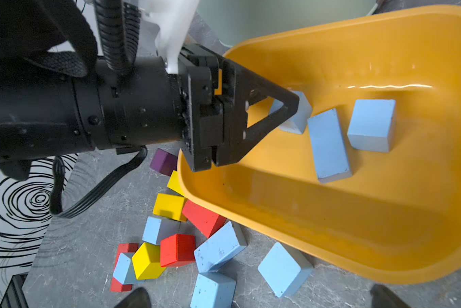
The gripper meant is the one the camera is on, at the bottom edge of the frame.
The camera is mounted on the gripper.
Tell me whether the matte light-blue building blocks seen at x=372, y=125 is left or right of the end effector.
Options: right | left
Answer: right
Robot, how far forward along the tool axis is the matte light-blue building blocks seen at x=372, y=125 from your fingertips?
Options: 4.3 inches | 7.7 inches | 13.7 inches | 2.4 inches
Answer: 4.3 inches
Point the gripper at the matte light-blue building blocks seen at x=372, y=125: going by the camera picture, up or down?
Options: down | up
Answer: up
